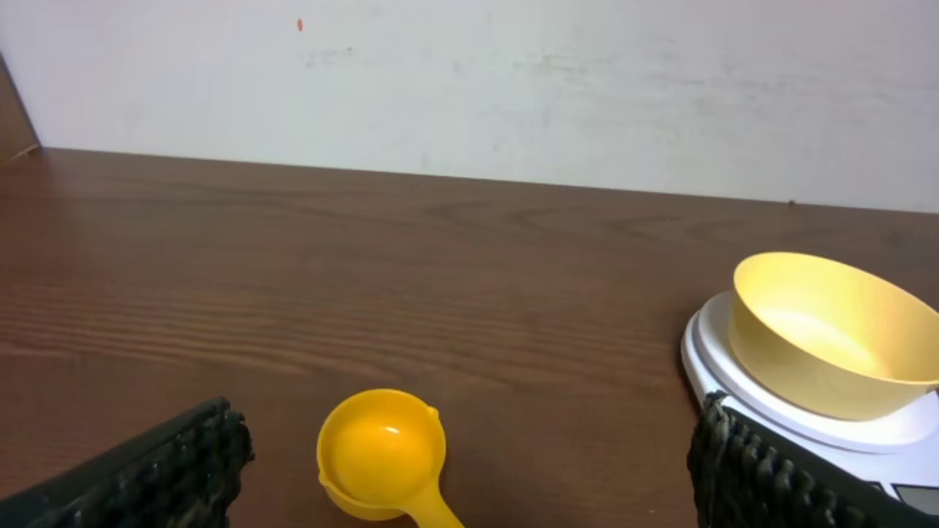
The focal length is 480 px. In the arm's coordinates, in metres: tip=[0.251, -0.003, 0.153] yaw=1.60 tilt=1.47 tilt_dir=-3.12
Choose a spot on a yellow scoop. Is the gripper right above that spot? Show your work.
Yellow scoop: at (383, 442)
Going straight down, the gripper lands: below the image
Error right in the image: about -0.040 m
Error up in the image: about 0.109 m
Image right, in the arm's axes = (cos(yaw), sin(yaw)) = (cos(1.60), sin(1.60)) = (-0.029, 1.000)
Image up, in the arm's axes = (-sin(yaw), cos(yaw)) = (-1.000, -0.029)
Move = error right * image right + error up * image up = -0.040 * (-0.029, 1.000) + 0.109 * (-1.000, -0.029) = (-0.108, -0.043) m
Goal = tip + move = (0.251, -0.003) + (-0.108, -0.043) = (0.143, -0.046) m
Length of the move = sqrt((-0.108)^2 + (-0.043)^2) = 0.116 m
Lined up (within 0.02 m)? 0.116 >= 0.02, so no
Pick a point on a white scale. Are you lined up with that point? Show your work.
White scale: at (885, 448)
Going straight down, the gripper lands: below the image
Error right in the image: about 0.242 m
Error up in the image: about 0.108 m
Image right, in the arm's axes = (cos(yaw), sin(yaw)) = (cos(1.60), sin(1.60)) = (-0.029, 1.000)
Image up, in the arm's axes = (-sin(yaw), cos(yaw)) = (-1.000, -0.029)
Move = error right * image right + error up * image up = 0.242 * (-0.029, 1.000) + 0.108 * (-1.000, -0.029) = (-0.115, 0.239) m
Goal = tip + move = (0.251, -0.003) + (-0.115, 0.239) = (0.136, 0.236) m
Length of the move = sqrt((-0.115)^2 + 0.239^2) = 0.265 m
Lined up (within 0.02 m)? 0.265 >= 0.02, so no
